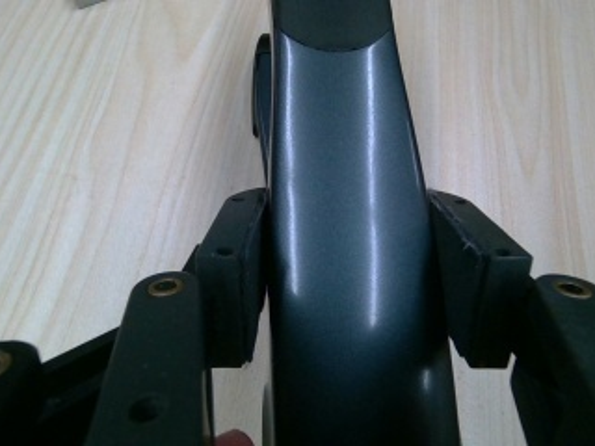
Prompt: In this picture, how far from the camera is the surface at (x=39, y=121)? Give it in millimeters.
Response: 195 mm

Prompt: In this picture, how far from the camera is the surface at (x=396, y=166)? Give it in millimeters.
Response: 96 mm

Prompt: In this picture, how far from the camera is the surface at (x=311, y=244)? Give it in millimeters.
Response: 91 mm

Prompt: In this picture, how far from the camera is the surface at (x=287, y=188)? Give it in millimeters.
Response: 95 mm

Prompt: In this picture, how far from the camera is the surface at (x=460, y=155)? Give it in millimeters.
Response: 191 mm

